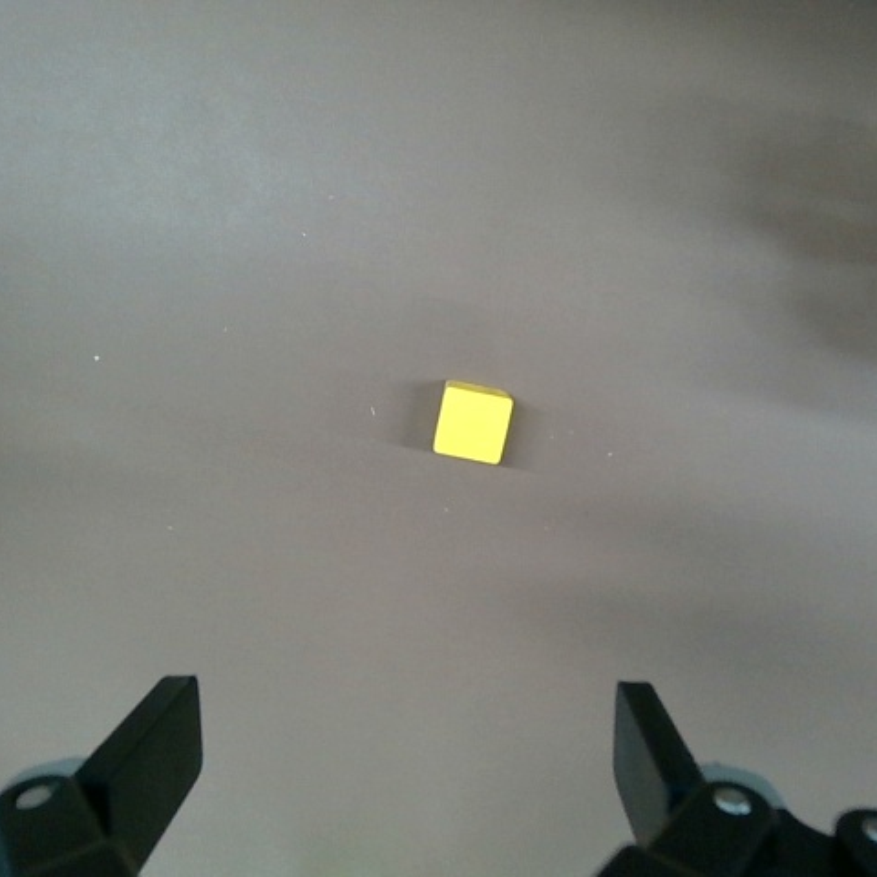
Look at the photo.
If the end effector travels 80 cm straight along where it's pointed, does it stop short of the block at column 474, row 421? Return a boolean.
false
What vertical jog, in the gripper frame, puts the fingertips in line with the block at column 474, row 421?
3.4 cm up
